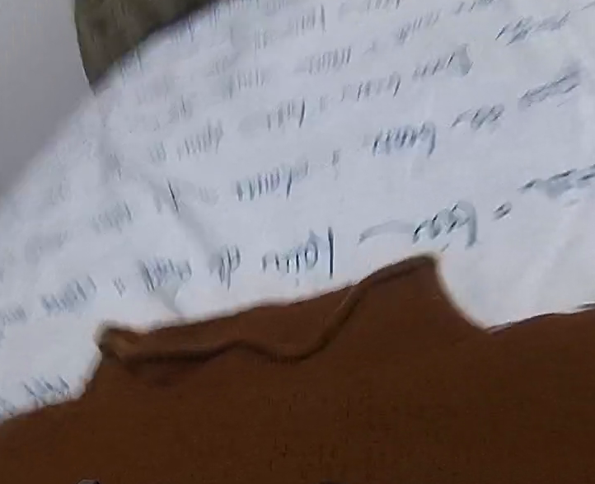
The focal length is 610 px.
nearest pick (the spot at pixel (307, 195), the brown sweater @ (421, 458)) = brown sweater @ (421, 458)
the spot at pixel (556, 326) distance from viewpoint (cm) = 17
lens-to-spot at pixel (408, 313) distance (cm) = 20
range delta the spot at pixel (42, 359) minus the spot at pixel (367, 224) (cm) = 5
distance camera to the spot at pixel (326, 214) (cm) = 28
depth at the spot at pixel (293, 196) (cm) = 31
